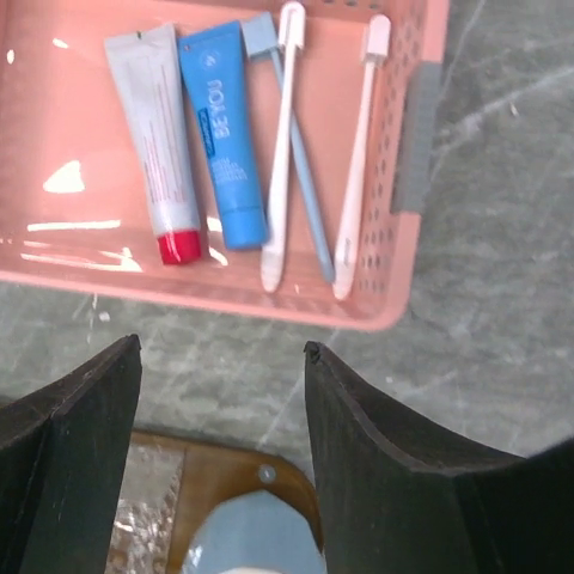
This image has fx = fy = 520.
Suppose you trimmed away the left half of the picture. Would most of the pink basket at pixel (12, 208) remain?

no

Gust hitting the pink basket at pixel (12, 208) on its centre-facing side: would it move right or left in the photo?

left

